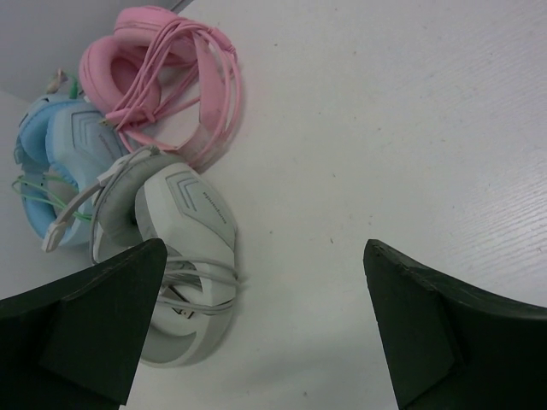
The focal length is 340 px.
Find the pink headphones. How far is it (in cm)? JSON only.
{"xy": [152, 38], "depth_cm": 36.4}
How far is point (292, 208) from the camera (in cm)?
33.9
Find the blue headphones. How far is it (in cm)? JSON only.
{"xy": [63, 138], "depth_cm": 39.6}
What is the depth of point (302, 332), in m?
0.310
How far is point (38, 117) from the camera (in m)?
0.436
